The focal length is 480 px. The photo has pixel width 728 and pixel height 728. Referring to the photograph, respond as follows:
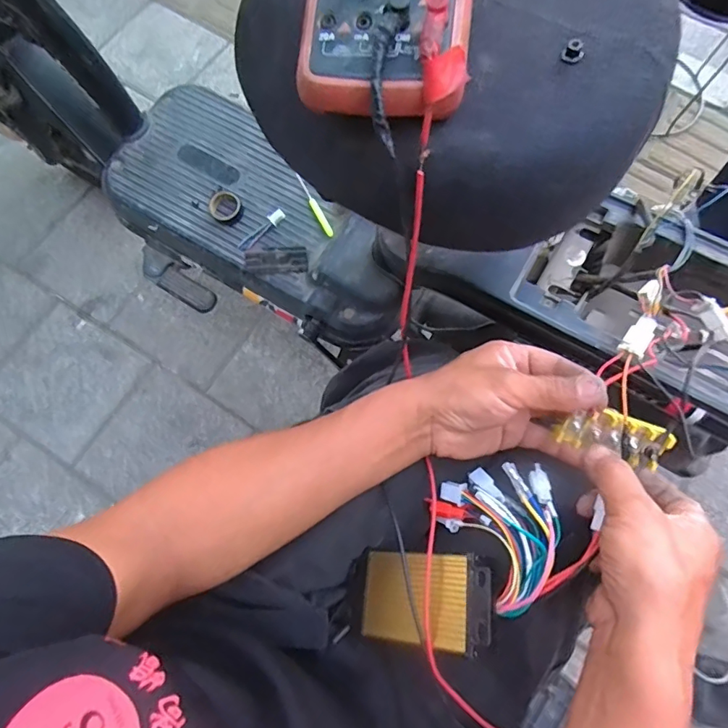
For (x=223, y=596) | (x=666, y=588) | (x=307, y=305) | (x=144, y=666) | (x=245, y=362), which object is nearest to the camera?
(x=144, y=666)

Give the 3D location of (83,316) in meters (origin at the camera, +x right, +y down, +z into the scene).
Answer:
(-0.509, -0.086, 0.878)

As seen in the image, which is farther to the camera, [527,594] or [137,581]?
[527,594]

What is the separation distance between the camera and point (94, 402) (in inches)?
34.01

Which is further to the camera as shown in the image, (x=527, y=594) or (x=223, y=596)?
(x=223, y=596)

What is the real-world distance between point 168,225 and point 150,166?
9.2 centimetres

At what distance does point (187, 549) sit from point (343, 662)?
0.548 feet

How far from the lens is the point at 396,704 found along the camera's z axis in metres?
0.375

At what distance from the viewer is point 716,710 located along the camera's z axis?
0.760 meters

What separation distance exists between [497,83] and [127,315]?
2.719 feet

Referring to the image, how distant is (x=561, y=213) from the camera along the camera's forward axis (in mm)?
293

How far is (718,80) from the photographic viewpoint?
1.243 metres

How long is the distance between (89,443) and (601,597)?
84.0cm

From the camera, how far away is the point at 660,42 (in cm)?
27.0

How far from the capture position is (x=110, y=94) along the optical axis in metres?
0.670

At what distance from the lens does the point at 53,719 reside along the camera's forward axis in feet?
0.617

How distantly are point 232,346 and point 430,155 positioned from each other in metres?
0.702

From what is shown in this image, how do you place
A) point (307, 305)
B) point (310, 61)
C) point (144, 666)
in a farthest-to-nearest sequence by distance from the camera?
1. point (307, 305)
2. point (310, 61)
3. point (144, 666)

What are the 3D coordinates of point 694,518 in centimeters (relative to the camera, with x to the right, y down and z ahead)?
(22.1, 10.3, 32.4)

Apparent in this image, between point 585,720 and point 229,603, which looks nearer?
point 585,720

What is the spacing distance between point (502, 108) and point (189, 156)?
1.813ft

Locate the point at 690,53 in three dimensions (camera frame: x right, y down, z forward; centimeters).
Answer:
(86.4, -82.3, 128.2)

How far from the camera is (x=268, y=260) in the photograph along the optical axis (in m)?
0.618
